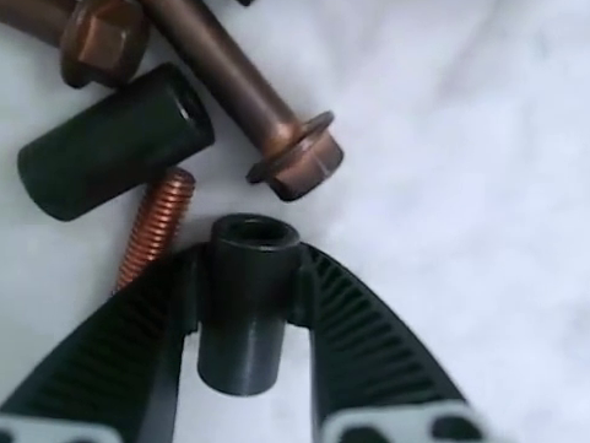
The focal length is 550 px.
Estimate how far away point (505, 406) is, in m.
0.13
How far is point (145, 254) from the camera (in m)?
0.11
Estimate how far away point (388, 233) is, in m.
0.12
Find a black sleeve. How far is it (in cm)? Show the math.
Pixel: (244, 319)
Edges: (223, 392), (262, 216)
Size in the image = √((262 - 223)² + (392 - 216)²) = 180 px
Physical size ≈ 3.7 cm
Distance from the camera = focal length × physical size / size in the image = 550 × 3.7 / 180 = 11.3 cm
